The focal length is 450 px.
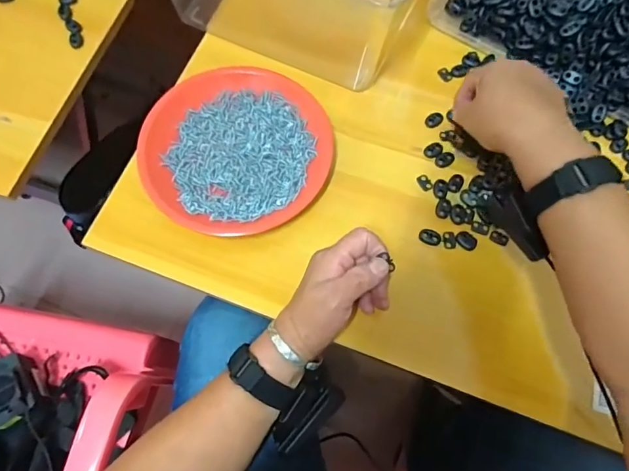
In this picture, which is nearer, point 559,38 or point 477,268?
point 559,38

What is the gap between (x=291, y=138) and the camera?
47.8cm

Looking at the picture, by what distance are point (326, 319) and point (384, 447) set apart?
56.7 cm

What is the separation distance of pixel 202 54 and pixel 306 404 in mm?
415

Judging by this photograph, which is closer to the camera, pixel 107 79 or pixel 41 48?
pixel 41 48

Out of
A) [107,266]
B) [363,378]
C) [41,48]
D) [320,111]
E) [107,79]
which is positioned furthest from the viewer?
[107,266]

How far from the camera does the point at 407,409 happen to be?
2.683ft

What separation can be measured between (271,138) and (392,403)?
1.897 feet

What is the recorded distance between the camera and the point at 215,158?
0.47 m

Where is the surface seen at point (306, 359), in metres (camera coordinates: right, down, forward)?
(-0.007, 0.102, 0.367)

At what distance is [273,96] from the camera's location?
19.49 inches

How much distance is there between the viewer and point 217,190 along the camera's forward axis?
1.514 ft

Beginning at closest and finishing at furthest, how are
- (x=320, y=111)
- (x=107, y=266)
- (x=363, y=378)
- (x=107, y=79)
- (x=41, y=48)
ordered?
(x=320, y=111)
(x=41, y=48)
(x=107, y=79)
(x=363, y=378)
(x=107, y=266)

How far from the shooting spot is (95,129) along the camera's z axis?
80.7 centimetres

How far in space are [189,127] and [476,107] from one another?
0.955 feet

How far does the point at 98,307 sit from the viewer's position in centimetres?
97.0

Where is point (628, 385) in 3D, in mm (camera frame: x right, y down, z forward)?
(204, 97, 290)

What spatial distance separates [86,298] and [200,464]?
0.75 m

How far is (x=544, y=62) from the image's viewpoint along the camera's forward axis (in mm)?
503

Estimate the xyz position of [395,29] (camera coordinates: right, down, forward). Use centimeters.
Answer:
(9.6, -24.6, 53.9)

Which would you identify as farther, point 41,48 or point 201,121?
point 41,48

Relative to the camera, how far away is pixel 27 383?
54.6 centimetres

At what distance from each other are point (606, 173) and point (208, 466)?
1.235 feet
